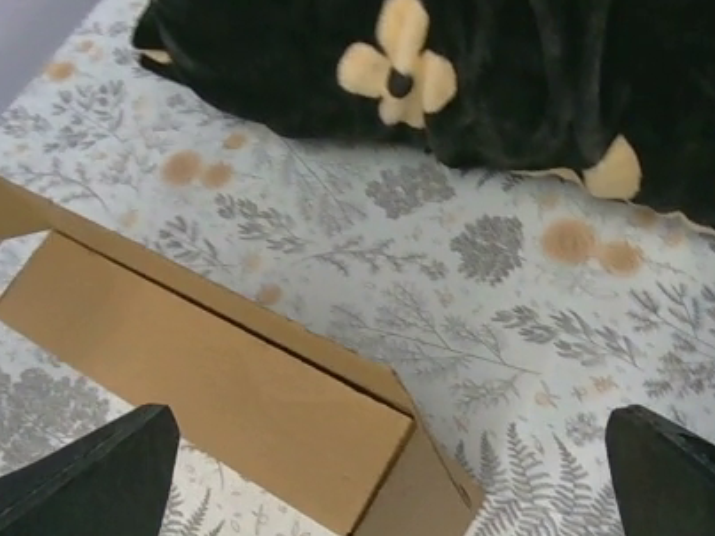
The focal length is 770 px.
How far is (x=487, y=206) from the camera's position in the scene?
0.61 meters

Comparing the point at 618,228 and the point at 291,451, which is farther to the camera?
the point at 618,228

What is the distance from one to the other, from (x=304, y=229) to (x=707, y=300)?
318mm

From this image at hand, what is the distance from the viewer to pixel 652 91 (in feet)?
1.38

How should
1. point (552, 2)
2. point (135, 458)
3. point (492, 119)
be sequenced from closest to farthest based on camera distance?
point (135, 458)
point (552, 2)
point (492, 119)

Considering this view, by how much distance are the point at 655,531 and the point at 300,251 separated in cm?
53.0

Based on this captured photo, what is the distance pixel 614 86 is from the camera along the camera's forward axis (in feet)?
1.41

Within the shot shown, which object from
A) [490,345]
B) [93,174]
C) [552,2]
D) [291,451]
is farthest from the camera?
[93,174]

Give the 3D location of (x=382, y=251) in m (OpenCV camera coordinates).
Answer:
(0.021, -0.012, 0.618)

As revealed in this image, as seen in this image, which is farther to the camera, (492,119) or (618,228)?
(618,228)

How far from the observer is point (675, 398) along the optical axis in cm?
49.6

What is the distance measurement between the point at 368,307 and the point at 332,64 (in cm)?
18.0

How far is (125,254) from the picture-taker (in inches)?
16.40

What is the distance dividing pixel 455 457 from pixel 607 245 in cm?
19.6

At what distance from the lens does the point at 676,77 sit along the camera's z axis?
407 millimetres

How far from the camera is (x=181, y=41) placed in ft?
2.13

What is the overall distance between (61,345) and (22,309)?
39mm

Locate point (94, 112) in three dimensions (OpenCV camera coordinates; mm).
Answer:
(-261, -153, 793)

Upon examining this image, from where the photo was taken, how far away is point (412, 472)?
354mm

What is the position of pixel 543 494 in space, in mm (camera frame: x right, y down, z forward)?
(122, 148, 487)

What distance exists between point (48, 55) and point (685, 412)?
742 mm

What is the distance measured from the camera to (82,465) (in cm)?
10.9

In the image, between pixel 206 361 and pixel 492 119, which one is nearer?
pixel 206 361
